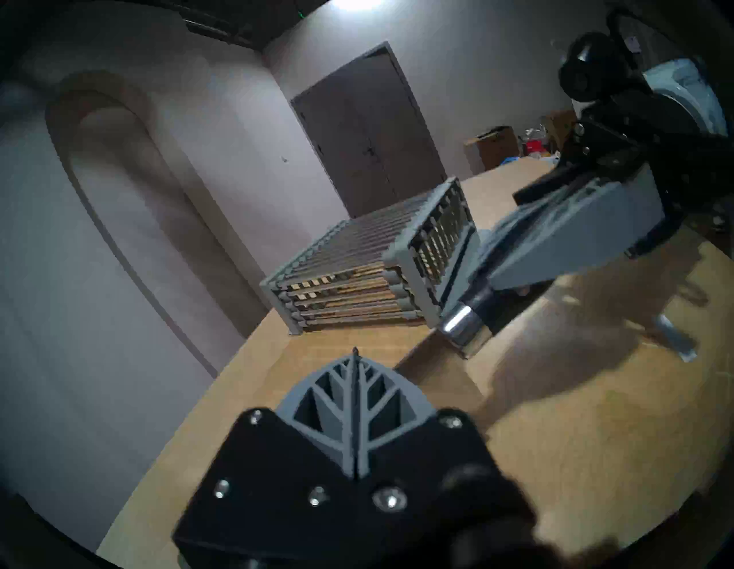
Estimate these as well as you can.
**Question:** Which of these two is further from the camera: the knife at (462, 324), the spot at pixel (220, 223)? Answer in a sentence.
**Answer:** The spot at pixel (220, 223) lies farther out.

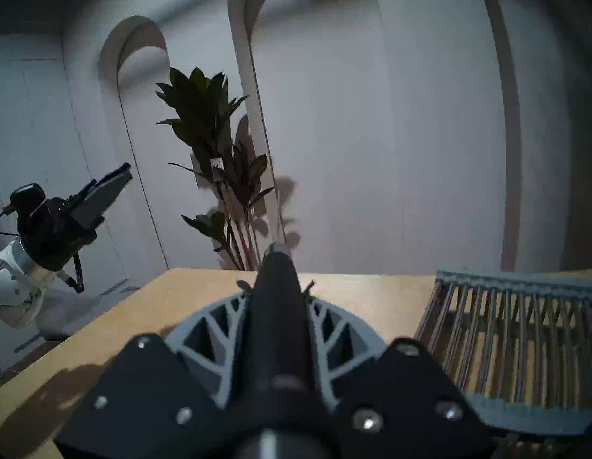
**Question:** Which of these two is further from the camera: the spot at pixel (324, 87), the spot at pixel (128, 87)? Answer in a sentence.
**Answer:** The spot at pixel (128, 87) lies farther out.

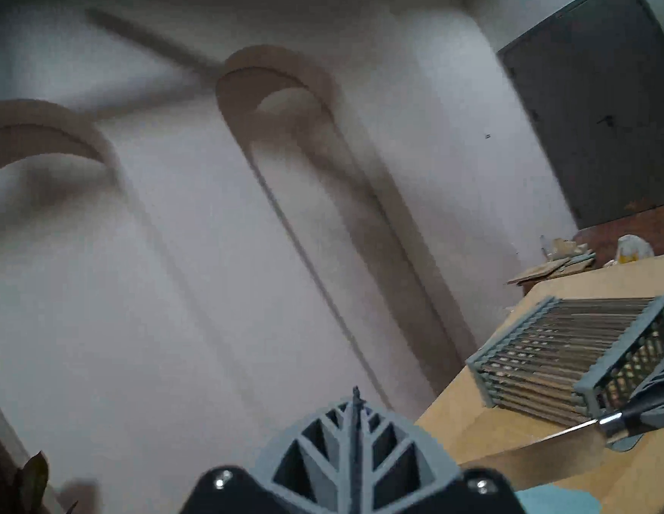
**Question:** Which of these two is further from the camera: the long blade at (561, 434), the grey slatted rack at (578, 354)? Answer in a sentence.
**Answer:** The grey slatted rack lies farther out.

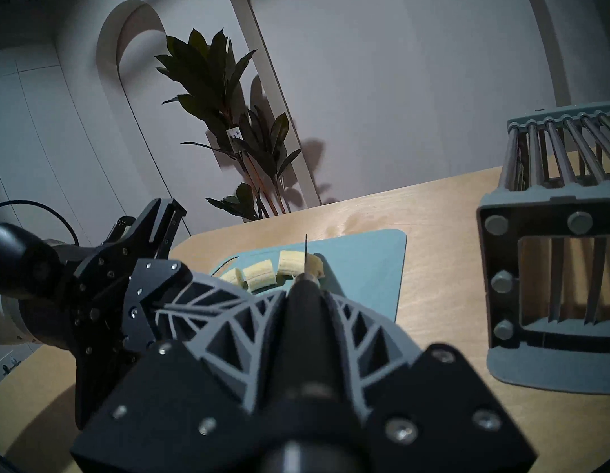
**Question:** Which of these two is further from the camera: the spot at pixel (460, 75), the cutting board at (373, 271)? Answer in a sentence.
**Answer:** The spot at pixel (460, 75) lies farther out.

